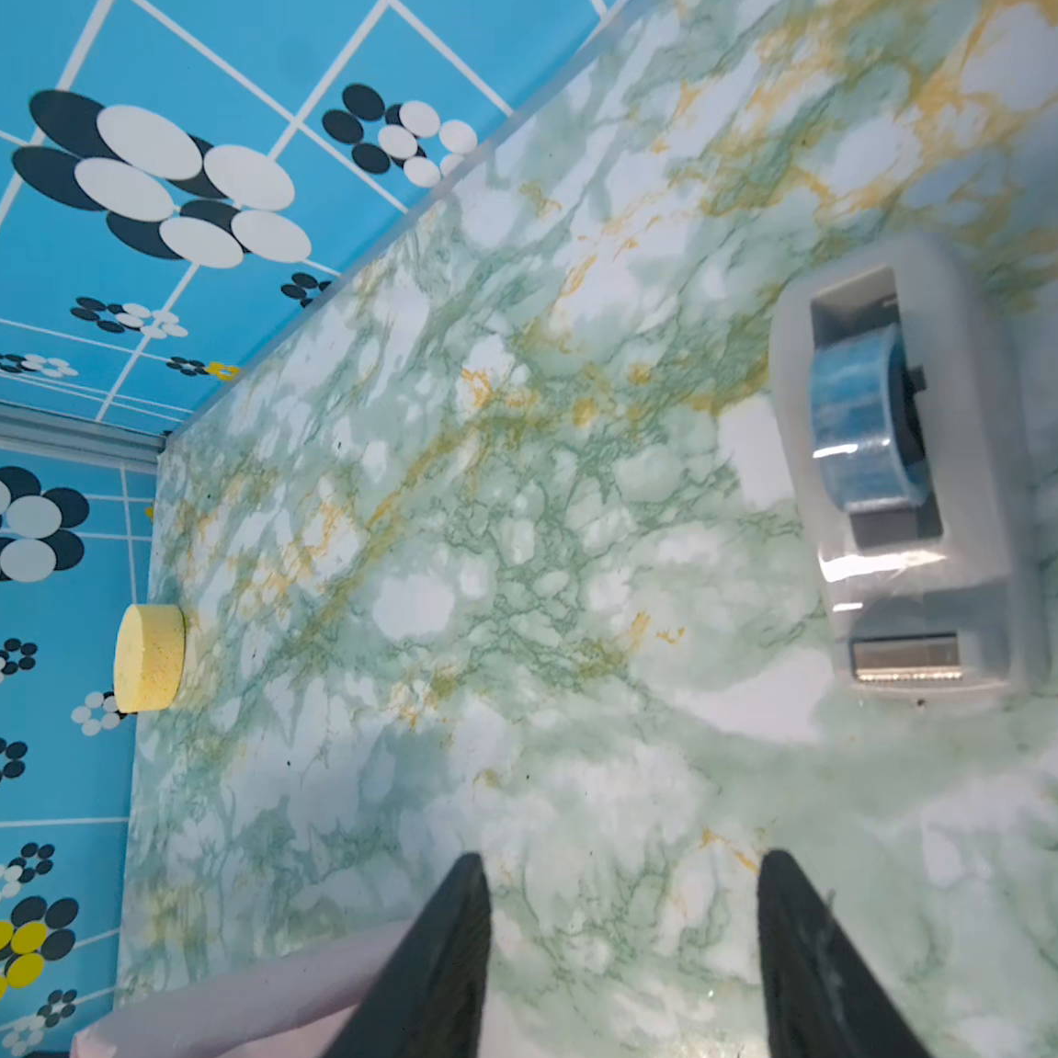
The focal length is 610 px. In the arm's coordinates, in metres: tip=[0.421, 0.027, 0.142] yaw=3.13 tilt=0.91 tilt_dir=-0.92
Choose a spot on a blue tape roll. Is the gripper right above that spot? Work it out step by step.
Blue tape roll: at (873, 470)
Where the gripper would land: (868, 772)
Gap right in the picture ≈ 0.024 m
Gap up in the picture ≈ 0.074 m
Picture right, in the arm's axes = (cos(yaw), sin(yaw)) = (cos(3.13), sin(3.13)) = (-1.000, 0.012)
Picture up, in the arm's axes = (-sin(yaw), cos(yaw)) = (-0.012, -1.000)
Move = gap right × picture right + gap up × picture up = 0.024 × (-1.000, 0.012) + 0.074 × (-0.012, -1.000) = (-0.025, -0.074) m
Target = tip + move = (0.421, 0.027) + (-0.025, -0.074) = (0.396, -0.047) m
Length of the move = √((-0.025)² + (-0.074)²) = 0.078 m
Lined up (within 0.02 m)? 0.078 ≥ 0.02, so no
